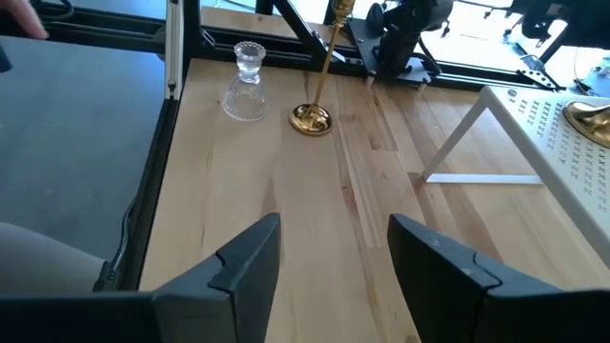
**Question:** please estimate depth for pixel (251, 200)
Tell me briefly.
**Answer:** 35.8 centimeters from the camera.

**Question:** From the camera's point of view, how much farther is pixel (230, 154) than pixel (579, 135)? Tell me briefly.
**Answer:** Pixel (230, 154) is 9.4 centimeters farther back.

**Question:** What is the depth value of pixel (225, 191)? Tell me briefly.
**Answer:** Roughly 35.8 centimeters from the viewpoint.

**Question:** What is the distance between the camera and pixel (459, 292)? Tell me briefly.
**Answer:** Roughly 6.4 centimeters from the viewpoint.

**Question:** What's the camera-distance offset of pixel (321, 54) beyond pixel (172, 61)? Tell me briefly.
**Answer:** Approximately 9.3 centimeters.

